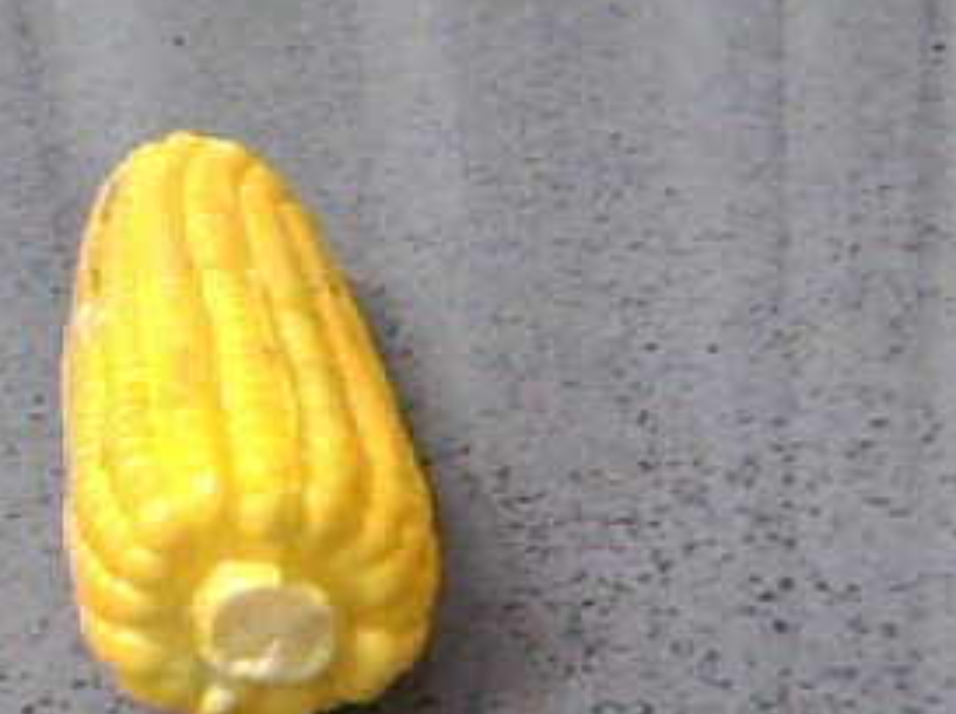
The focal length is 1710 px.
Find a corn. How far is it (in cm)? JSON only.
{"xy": [253, 516], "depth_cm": 21.4}
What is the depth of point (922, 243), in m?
0.358
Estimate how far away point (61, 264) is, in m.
0.400
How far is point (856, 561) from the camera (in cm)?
26.3
